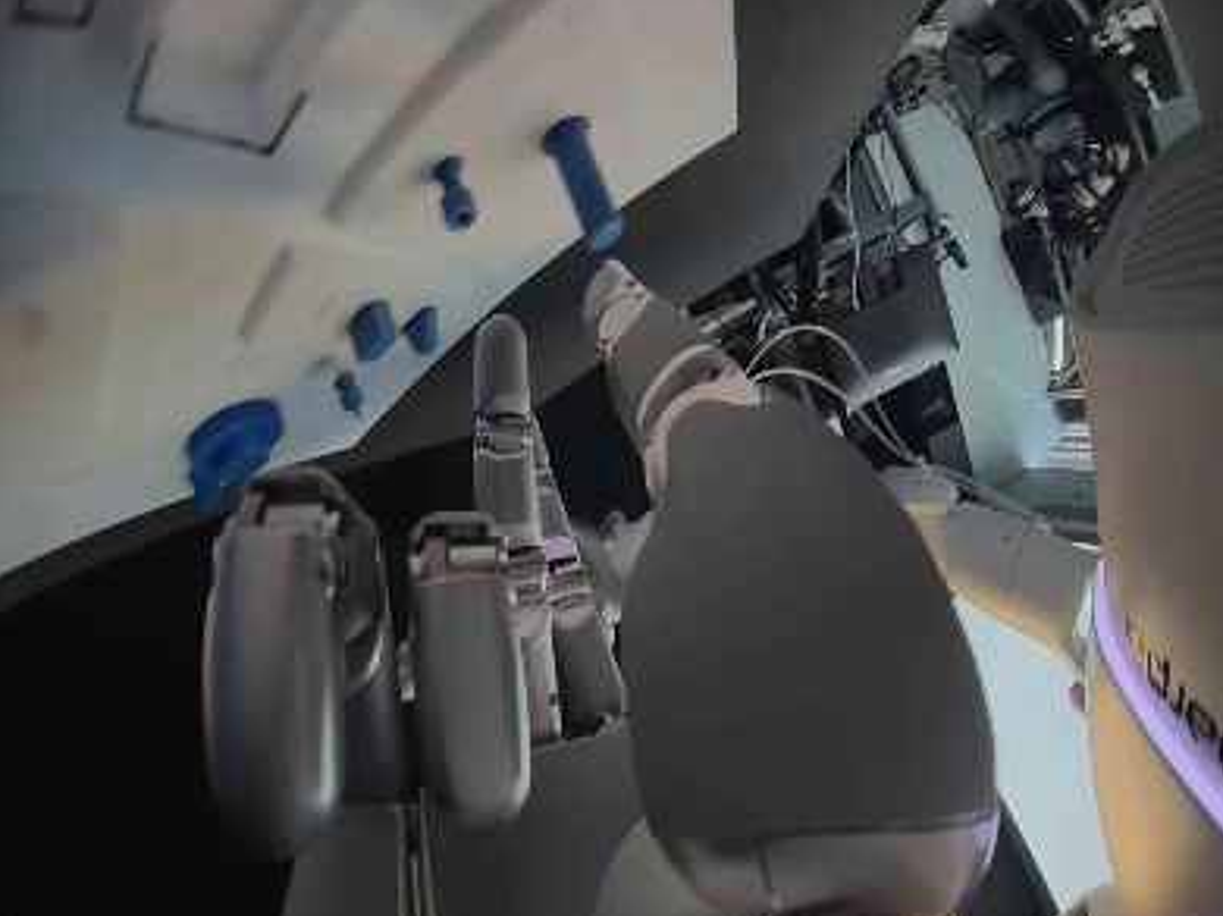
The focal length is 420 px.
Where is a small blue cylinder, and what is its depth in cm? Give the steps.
Pixel: (566, 142)
Edges: (560, 125), (612, 242)
Apparent size = sqrt((612 - 560)**2 + (242 - 125)**2) = 128 px
True size ~ 4.6 cm
Depth = focal length * true size / apparent size = 420 * 4.6 / 128 = 15.1 cm
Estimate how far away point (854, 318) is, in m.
1.383
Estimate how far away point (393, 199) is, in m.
0.126
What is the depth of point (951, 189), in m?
2.132
